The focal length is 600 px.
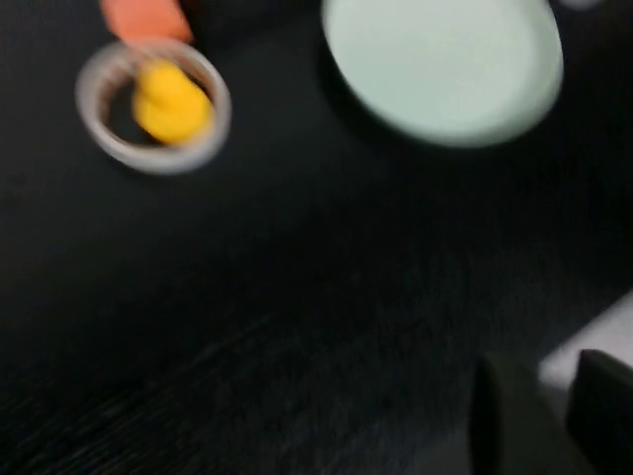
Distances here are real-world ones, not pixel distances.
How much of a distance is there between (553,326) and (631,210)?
120 millimetres

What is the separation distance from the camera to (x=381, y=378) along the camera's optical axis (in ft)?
1.280

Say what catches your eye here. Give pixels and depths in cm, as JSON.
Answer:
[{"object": "plate", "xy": [445, 64], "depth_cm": 49.5}]

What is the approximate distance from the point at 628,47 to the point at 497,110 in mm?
140

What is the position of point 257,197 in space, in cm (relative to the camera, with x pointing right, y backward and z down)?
(-3.9, -41.9, -3.4)

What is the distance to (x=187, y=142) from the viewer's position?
0.408 metres

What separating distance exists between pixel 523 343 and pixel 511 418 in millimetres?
350

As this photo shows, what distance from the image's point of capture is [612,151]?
47.6cm

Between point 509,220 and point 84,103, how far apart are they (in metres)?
0.316

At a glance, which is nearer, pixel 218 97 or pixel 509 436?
pixel 509 436

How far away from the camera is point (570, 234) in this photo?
446mm

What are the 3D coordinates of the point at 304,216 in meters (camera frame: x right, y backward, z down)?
(-0.006, -0.419, -0.021)

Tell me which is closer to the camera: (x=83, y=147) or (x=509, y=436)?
(x=509, y=436)

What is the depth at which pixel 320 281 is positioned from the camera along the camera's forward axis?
15.97 inches

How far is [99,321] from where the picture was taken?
1.235 feet

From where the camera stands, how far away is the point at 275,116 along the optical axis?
44.3 centimetres

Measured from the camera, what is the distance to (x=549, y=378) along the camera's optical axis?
0.408 meters
